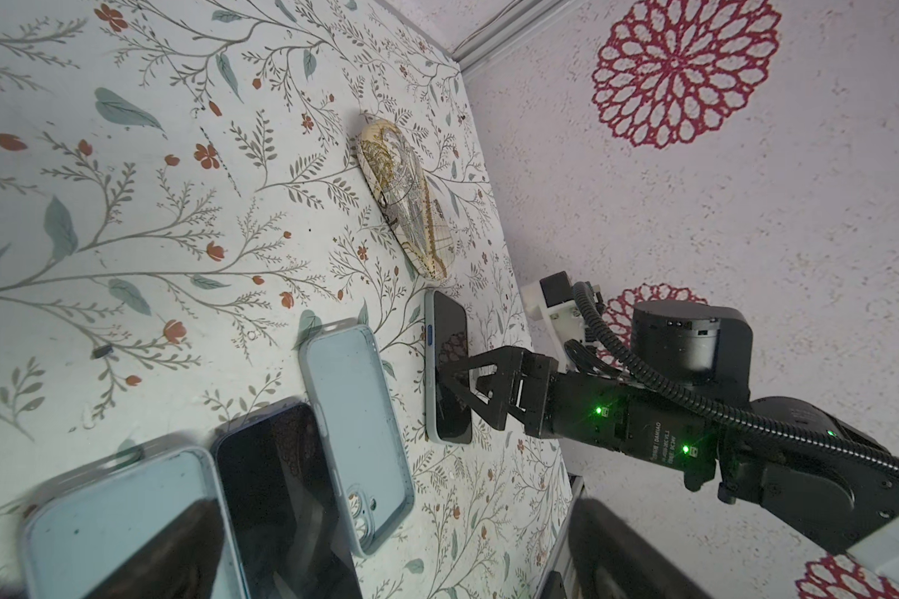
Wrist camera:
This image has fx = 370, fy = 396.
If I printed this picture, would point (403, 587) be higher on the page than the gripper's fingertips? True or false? False.
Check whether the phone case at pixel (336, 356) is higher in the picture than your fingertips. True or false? True.
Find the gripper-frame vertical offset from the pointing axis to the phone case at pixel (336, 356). Down by 70 mm.
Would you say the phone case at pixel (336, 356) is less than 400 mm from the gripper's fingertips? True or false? True.
